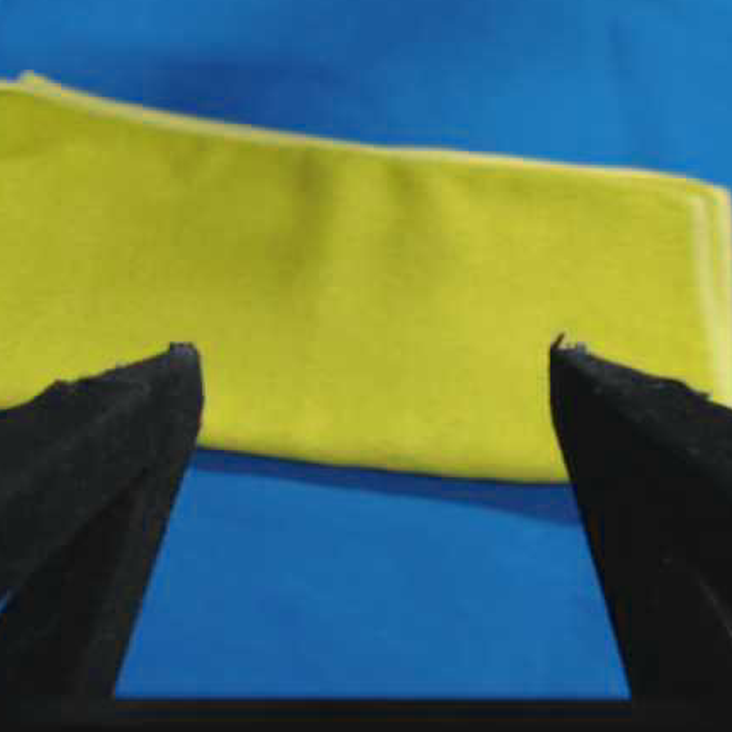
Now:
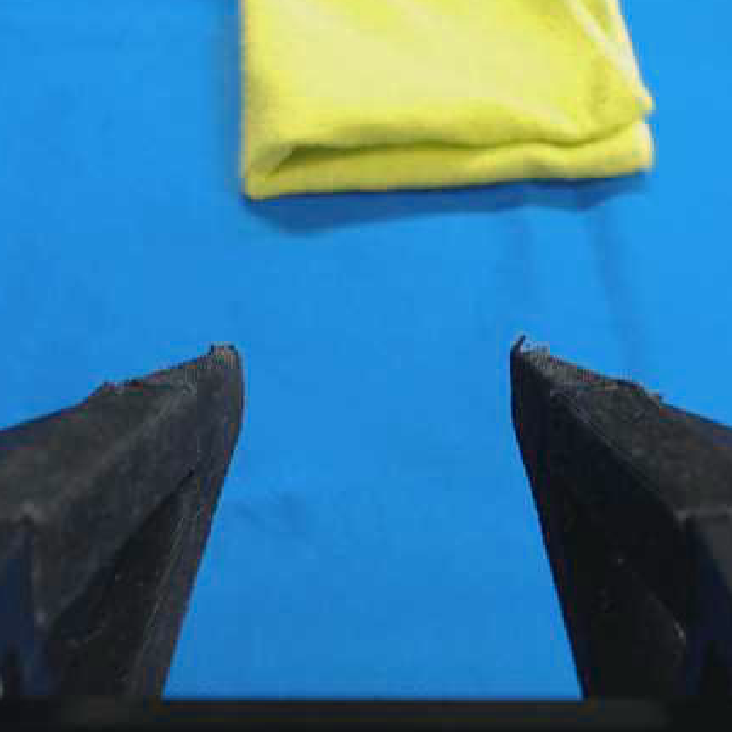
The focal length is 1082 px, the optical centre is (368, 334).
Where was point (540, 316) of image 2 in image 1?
hidden
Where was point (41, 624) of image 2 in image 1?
on the gripper
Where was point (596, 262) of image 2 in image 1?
hidden
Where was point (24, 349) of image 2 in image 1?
hidden
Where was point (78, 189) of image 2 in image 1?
hidden
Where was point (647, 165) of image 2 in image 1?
out of view
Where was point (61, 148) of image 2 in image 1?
hidden
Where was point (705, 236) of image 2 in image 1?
out of view
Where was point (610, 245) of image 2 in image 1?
hidden
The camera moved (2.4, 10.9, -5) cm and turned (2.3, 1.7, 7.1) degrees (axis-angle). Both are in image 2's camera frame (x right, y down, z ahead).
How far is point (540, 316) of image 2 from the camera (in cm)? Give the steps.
Match in image 1: hidden, so can't triangulate
Depth ≈ 35.4 cm
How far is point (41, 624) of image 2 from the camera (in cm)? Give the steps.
Match in image 1: it moves with the camera, so can't triangulate
Depth ≈ 9.5 cm
